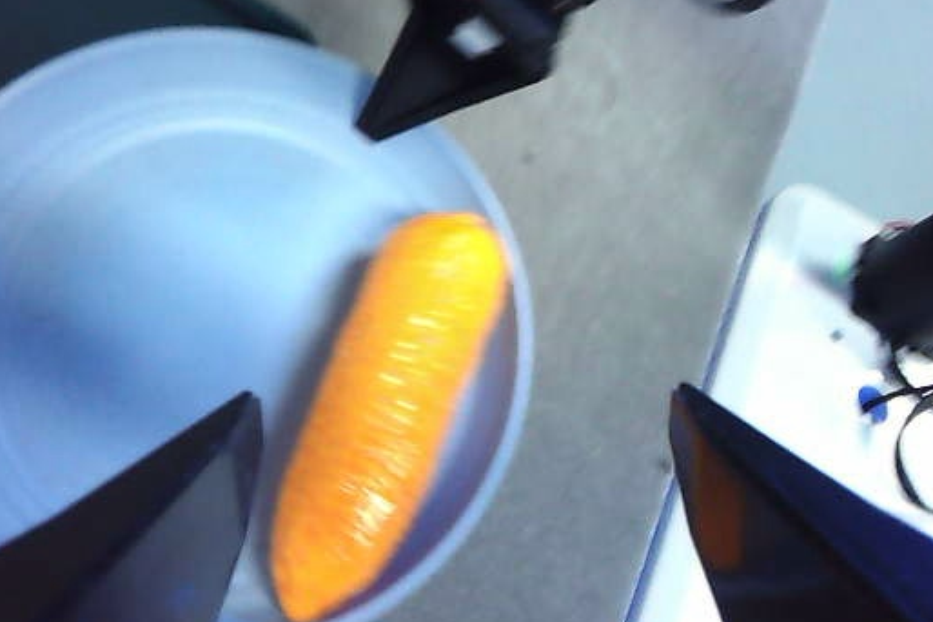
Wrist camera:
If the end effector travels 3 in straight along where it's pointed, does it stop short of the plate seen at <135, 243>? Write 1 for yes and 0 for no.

1

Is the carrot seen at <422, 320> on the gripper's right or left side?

left

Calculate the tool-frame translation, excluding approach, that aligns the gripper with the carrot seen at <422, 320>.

left by 1.7 cm, then down by 6.3 cm

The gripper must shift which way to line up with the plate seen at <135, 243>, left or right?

left

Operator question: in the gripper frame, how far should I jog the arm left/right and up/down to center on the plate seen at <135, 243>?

left by 12.0 cm, then down by 4.3 cm

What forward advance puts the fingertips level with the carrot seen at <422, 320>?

14.8 cm

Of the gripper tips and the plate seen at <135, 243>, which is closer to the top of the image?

the plate seen at <135, 243>

